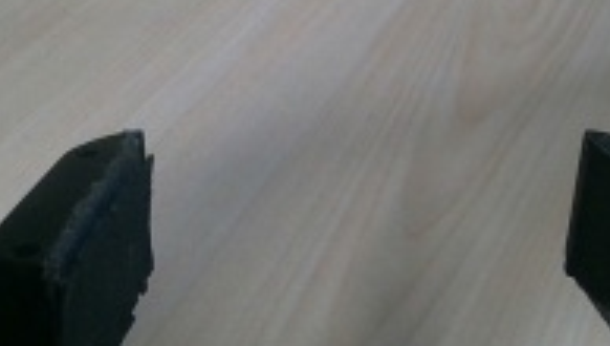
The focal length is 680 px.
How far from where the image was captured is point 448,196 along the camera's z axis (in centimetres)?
18.2

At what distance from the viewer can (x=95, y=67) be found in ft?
0.634

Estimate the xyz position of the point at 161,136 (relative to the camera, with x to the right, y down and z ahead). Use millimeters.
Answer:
(-38, -10, 182)

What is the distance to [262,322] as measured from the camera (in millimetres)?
156

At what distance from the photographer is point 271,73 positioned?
0.654 ft

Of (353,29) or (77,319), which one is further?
(353,29)

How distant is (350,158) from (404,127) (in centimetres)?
2.0

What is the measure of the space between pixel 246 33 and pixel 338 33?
0.029m

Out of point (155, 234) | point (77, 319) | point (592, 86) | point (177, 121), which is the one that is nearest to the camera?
point (77, 319)

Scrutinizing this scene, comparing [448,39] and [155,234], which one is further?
[448,39]

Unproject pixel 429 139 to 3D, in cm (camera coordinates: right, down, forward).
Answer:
(3.5, -0.9, 19.2)

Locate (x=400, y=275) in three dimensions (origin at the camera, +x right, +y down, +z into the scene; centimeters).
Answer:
(2.3, 2.5, 16.7)

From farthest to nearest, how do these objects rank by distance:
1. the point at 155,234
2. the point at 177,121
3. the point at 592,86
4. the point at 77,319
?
the point at 592,86 > the point at 177,121 > the point at 155,234 > the point at 77,319

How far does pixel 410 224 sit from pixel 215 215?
0.049 m

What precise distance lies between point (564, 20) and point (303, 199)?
0.118 m

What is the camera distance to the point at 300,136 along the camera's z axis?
0.615 ft

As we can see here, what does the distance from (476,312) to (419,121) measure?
0.058m

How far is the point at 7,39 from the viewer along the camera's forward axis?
0.641 ft

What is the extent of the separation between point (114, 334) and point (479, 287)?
10.5cm

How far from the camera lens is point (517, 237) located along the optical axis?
17.7cm

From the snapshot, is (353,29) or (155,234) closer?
(155,234)

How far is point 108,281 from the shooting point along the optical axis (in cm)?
8.2

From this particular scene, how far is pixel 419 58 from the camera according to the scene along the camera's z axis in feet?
0.690
